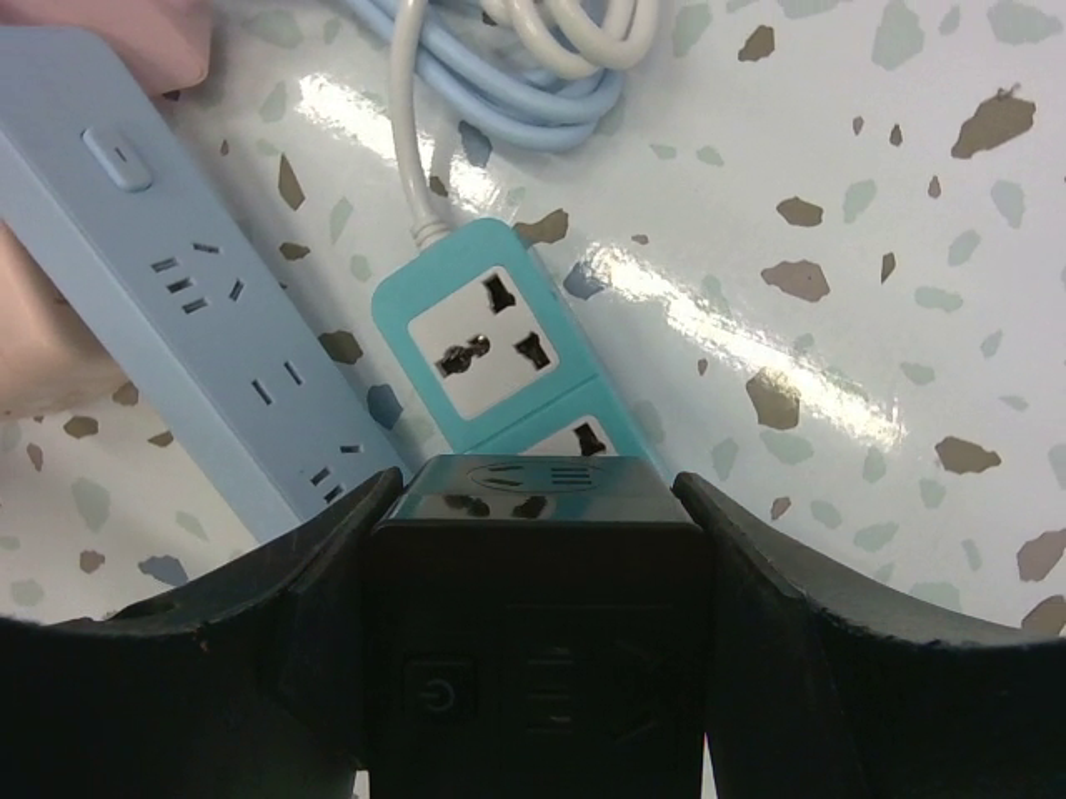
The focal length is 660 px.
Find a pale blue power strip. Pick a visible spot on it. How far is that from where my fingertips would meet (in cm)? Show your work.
Where the fingertips would meet: pixel (539, 488), depth ≈ 14.9 cm
Pale blue power strip: pixel (105, 198), depth ≈ 16.5 cm
Forward = object depth - fingertip depth = 16.5 - 14.9 = 1.6 cm
Right of the fingertips ≈ -11.1 cm
Down from the fingertips ≈ -7.2 cm
Distance = √(forward² + right² + down²) = √(1.6² + (-11.1)² + (-7.2)²) = 13.3 cm
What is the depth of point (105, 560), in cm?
24.4
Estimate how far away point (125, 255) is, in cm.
16.4
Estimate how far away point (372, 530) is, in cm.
10.7
